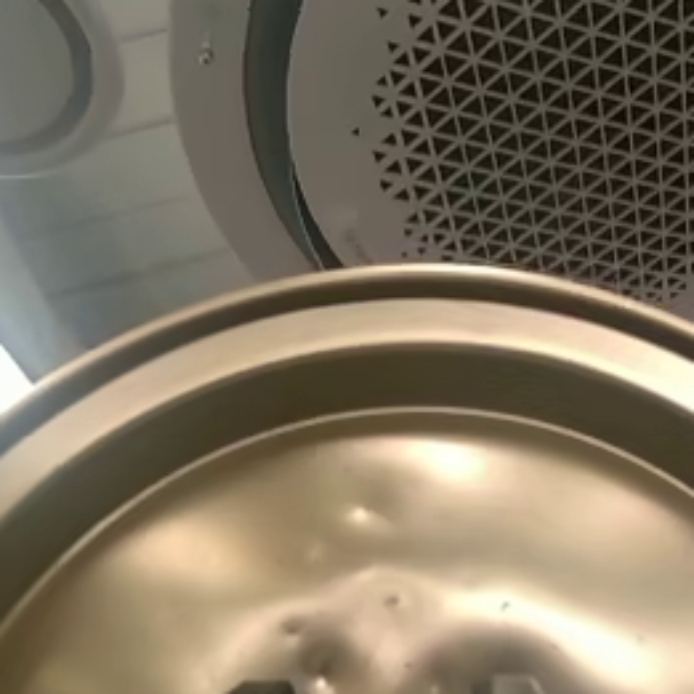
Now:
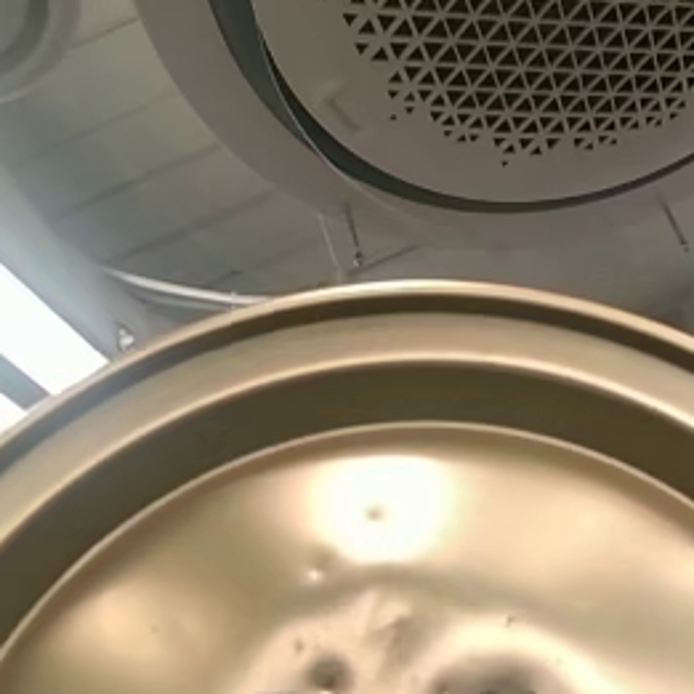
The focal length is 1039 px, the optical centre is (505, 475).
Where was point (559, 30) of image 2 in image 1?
[577, 199]
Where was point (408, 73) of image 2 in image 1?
[426, 215]
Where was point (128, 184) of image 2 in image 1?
[132, 274]
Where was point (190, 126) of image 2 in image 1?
[203, 229]
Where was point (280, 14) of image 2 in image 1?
[312, 141]
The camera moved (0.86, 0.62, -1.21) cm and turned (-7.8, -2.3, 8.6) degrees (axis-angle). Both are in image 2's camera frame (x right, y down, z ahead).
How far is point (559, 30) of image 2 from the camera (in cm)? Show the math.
Match in image 1: (577, 199)
Lens distortion: small
Corrected for the turn = (577, 199) rotated by (7.8, 2.3, -8.6) degrees = (568, 29)
Parallax in x = 568 - 559 = 9 px, too small to triangulate
Depth by eye ≈ 124.4 cm
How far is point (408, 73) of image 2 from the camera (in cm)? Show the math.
Match in image 1: (426, 215)
Lens distortion: small
Corrected for the turn = (426, 215) rotated by (7.8, 2.3, -8.6) degrees = (415, 72)
Parallax in x = 415 - 408 = 7 px, too small to triangulate
Depth by eye ≈ 125.4 cm
